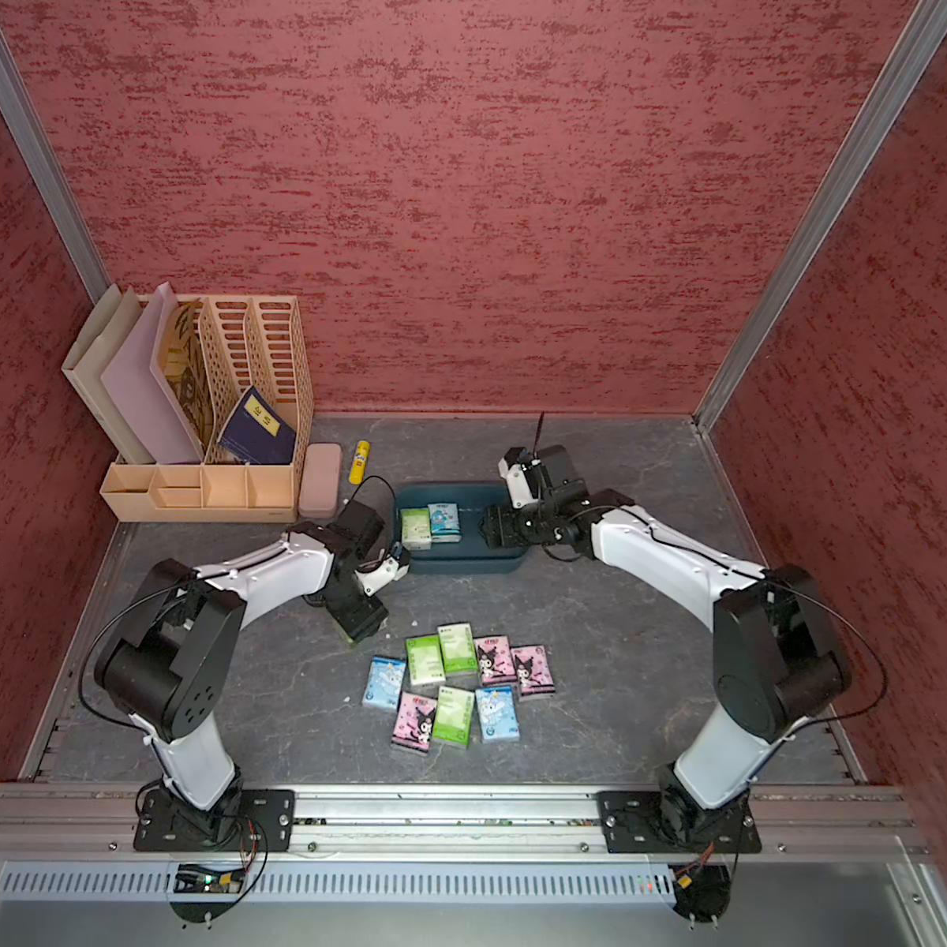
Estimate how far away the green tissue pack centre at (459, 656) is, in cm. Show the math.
True size ≈ 9.7 cm
Edge pixels: (454, 623), (464, 688)
Apparent size = √((464 − 454)² + (688 − 623)²) = 66 px
Focal length ≈ 570 px
Distance = focal length × true size / apparent size = 570 × 9.7 / 66 = 83.8 cm
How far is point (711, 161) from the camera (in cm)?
86.4
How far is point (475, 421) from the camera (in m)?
1.234
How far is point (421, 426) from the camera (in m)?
1.224
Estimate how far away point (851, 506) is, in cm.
86.8
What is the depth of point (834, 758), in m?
0.834
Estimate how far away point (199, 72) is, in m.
0.771
